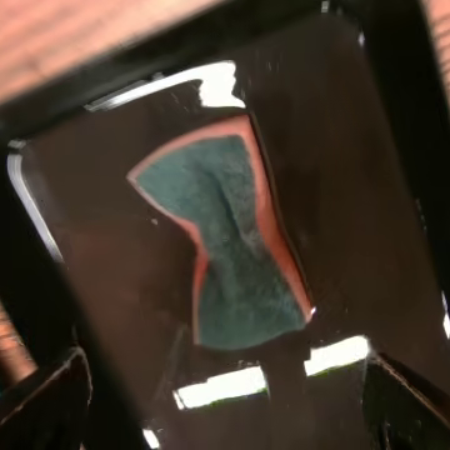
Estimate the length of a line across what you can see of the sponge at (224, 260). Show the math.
Physical span ≈ 10.7 cm
Edge pixels: (183, 135), (253, 345)
Apparent span = √((253 - 183)² + (345 - 135)²) = 221 px
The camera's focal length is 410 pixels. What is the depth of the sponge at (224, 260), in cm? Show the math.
Depth = focal length × physical span / apparent span = 410 × 10.7 / 221 = 19.9 cm
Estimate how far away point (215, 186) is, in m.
0.183
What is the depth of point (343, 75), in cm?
16.8
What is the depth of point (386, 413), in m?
0.082
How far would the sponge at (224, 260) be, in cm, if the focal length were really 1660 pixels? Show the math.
Depth = focal length × physical span / apparent span = 1660 × 10.7 / 221 = 80.4 cm
